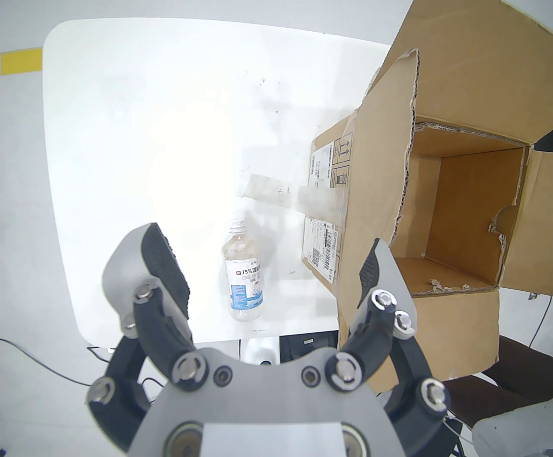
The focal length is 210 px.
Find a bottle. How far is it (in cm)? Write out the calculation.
Location: (240, 249)
Opposite edges: (235, 218), (250, 320)
Apparent size = sqrt((250 - 235)^2 + (320 - 218)^2) = 103 px
True size: about 18.3 cm
Distance = focal length * true size / apparent size = 210 * 18.3 / 103 = 37.3 cm
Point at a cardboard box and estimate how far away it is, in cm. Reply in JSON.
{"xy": [446, 176], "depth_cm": 41.7}
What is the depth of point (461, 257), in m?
0.375
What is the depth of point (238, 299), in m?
0.356
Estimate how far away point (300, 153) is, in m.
0.384
